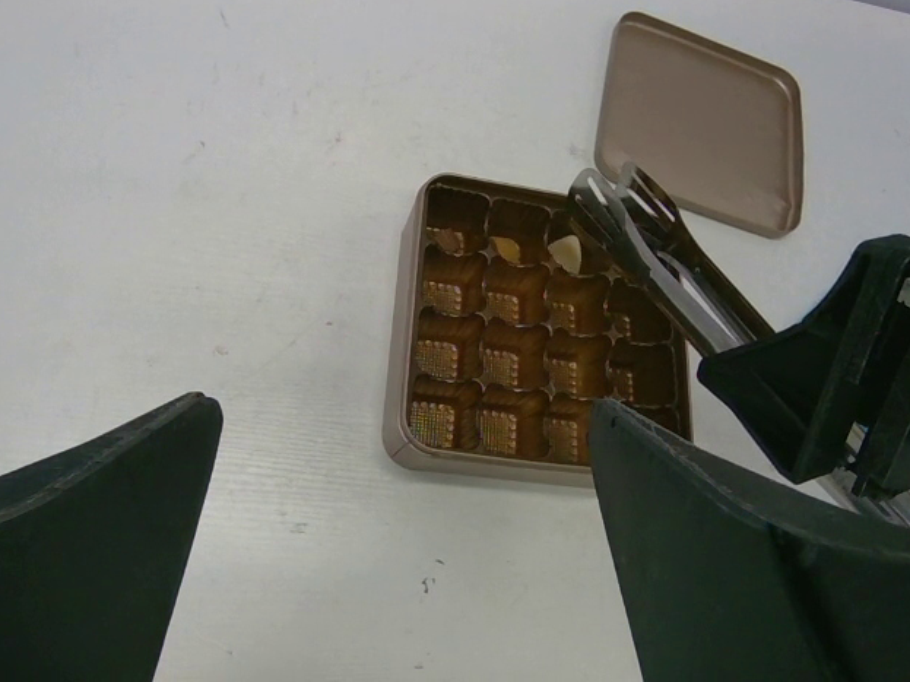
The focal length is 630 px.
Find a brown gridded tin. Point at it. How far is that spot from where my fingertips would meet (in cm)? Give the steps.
Where the fingertips would meet: pixel (399, 411), depth: about 14.9 cm
Brown gridded tin: pixel (526, 339), depth: about 42.6 cm
Forward = object depth - fingertip depth = 42.6 - 14.9 = 27.7 cm
Right of the fingertips: about 7.6 cm
Down from the fingertips: about -1.7 cm
Total distance = sqrt(forward^2 + right^2 + down^2) = sqrt(27.7^2 + 7.6^2 + (-1.7)^2) = 28.8 cm
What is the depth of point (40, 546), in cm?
8.1
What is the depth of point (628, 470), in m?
0.120
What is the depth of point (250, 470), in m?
0.378
